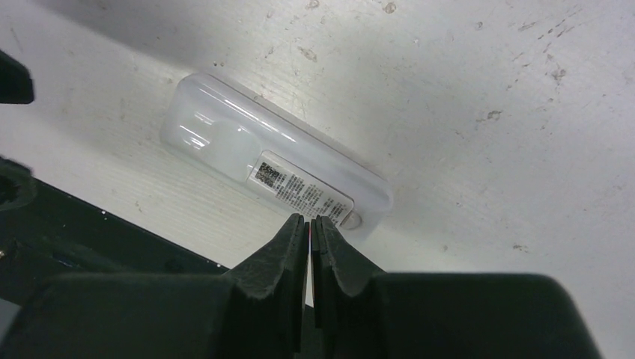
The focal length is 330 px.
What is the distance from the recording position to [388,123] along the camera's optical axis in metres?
0.178

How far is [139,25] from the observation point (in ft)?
0.553

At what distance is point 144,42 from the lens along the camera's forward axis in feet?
0.564

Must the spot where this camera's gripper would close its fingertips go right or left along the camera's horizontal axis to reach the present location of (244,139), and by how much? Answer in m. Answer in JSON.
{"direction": "left", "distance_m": 0.033}

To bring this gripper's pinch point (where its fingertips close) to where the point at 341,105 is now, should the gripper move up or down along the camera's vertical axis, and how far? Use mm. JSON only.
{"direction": "up", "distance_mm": 58}

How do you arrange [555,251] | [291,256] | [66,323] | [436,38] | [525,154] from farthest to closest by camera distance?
1. [555,251]
2. [525,154]
3. [436,38]
4. [291,256]
5. [66,323]

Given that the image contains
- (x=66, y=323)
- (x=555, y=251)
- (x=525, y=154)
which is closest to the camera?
(x=66, y=323)

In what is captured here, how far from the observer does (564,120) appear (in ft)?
0.554

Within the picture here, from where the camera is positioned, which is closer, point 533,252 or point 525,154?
point 525,154

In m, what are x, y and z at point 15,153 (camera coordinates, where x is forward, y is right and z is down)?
(0.210, -0.196, -0.016)

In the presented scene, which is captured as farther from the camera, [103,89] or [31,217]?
[31,217]

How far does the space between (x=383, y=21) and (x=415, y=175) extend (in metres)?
0.085

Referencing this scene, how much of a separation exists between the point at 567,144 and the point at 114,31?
0.251 metres

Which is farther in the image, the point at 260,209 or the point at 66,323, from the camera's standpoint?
the point at 260,209

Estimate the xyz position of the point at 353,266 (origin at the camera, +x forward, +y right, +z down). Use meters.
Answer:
(0.084, 0.010, 0.023)

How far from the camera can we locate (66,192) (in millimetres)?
220

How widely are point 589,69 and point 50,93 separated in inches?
11.53

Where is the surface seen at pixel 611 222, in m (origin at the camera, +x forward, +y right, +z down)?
(0.191, 0.176, 0.026)

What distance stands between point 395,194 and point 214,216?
118 mm

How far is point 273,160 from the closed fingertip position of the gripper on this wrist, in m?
0.039

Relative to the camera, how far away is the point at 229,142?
168 mm

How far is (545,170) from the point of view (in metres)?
0.181

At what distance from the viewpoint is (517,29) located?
153mm

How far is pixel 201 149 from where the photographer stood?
0.172 m

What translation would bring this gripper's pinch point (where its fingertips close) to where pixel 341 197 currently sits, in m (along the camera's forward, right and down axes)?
(0.024, 0.017, -0.009)

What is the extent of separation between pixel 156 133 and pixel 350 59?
12.2 centimetres

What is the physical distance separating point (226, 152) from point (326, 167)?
0.173ft
